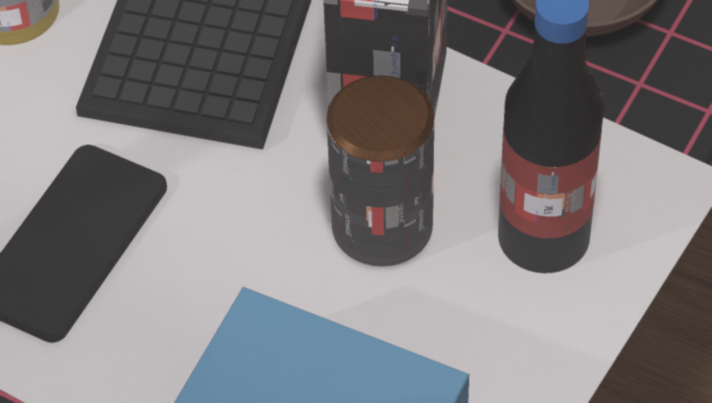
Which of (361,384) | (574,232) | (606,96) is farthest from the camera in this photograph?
(606,96)

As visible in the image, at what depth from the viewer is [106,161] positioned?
1558 millimetres

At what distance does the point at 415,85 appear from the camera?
145.0 centimetres

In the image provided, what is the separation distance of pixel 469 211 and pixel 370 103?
0.451ft

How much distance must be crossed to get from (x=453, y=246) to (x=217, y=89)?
19.7 centimetres

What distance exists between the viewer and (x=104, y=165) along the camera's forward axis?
1.56 metres

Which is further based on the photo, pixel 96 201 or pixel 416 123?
pixel 96 201

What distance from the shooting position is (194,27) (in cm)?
161.2

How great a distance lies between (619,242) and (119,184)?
1.080 feet

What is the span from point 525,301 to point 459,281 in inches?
1.74

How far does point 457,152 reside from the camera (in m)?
1.57

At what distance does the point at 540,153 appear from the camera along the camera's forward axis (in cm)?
140.7

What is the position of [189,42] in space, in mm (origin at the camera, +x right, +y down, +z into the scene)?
(-114, -109, 1605)

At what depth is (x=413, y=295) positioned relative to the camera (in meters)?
1.50

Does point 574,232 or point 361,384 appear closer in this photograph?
point 361,384

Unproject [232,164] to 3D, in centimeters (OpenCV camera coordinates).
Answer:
(-8.2, -2.4, 156.4)

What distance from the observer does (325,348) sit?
139.9 centimetres
